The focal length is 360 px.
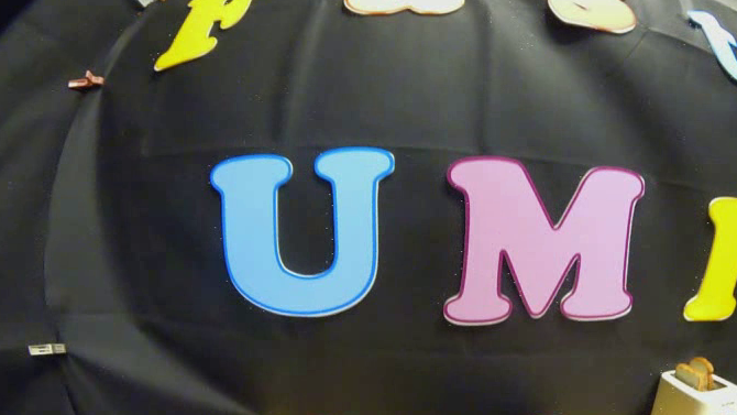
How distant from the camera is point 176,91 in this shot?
0.656 metres

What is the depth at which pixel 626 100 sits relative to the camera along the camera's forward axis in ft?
1.626

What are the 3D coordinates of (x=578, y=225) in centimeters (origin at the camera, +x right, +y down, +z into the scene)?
(35.2, 2.3, 51.4)

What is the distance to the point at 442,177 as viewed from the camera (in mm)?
558

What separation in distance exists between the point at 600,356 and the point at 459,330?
0.302 meters

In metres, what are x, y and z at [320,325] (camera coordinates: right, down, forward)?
(-0.093, 0.239, 0.601)

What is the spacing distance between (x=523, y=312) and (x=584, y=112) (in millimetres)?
424

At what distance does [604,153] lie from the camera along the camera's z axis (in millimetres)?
506

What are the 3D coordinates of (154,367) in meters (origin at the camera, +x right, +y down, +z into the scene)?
(-0.540, 0.389, 0.642)

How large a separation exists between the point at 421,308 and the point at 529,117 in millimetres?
421

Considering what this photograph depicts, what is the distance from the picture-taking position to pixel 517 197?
533 mm

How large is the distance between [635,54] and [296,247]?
784mm

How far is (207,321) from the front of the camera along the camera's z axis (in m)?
0.641

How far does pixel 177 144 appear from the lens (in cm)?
64.4

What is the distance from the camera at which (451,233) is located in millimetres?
556

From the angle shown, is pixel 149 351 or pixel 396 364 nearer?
pixel 396 364

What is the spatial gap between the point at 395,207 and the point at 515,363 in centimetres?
39.4

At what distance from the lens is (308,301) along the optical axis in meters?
0.587

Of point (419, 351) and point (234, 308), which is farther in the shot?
point (234, 308)

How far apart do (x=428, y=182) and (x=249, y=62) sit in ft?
1.508

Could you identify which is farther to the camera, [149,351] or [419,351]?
[149,351]
